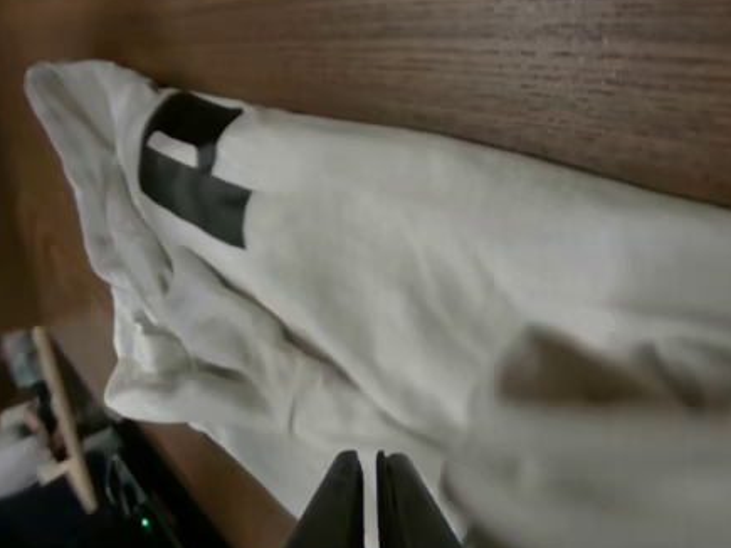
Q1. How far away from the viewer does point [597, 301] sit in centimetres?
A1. Approximately 10.8 cm.

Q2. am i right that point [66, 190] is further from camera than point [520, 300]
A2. Yep.

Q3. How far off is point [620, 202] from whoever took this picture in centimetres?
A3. Approximately 10.5 cm.

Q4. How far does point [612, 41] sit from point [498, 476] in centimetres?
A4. Approximately 10.2 cm.

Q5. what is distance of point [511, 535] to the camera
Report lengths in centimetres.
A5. Approximately 13.2 cm.

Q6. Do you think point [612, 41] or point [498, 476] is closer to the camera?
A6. Point [612, 41].

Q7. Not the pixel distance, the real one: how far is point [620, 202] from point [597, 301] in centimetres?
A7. Approximately 2.0 cm.

